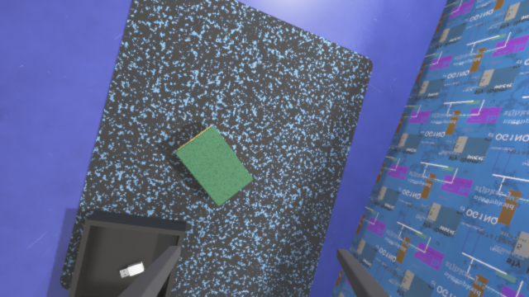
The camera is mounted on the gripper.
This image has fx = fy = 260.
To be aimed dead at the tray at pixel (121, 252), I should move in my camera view down.
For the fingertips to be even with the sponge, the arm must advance 10.2 inches.
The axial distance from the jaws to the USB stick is 10.0 inches.
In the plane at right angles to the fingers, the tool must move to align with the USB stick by 7.7 inches left and 6.3 inches down.
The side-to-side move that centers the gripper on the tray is 8.4 inches left.
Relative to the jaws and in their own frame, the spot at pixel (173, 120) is 5.3 inches left, 2.6 inches up and 11.1 inches forward.
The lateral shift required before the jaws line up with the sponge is 2.7 inches left.
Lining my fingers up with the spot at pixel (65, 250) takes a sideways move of 11.2 inches left.
